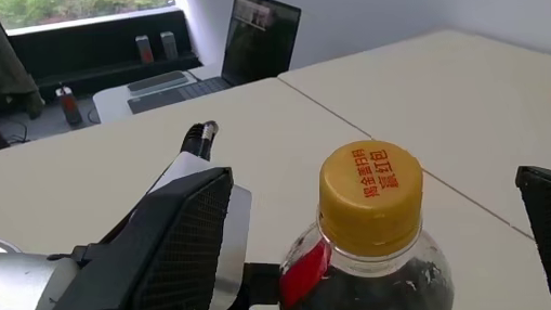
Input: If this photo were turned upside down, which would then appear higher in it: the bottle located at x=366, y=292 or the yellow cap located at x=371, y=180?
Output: the bottle
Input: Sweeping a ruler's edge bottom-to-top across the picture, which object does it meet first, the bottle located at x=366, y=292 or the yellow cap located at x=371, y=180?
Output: the bottle
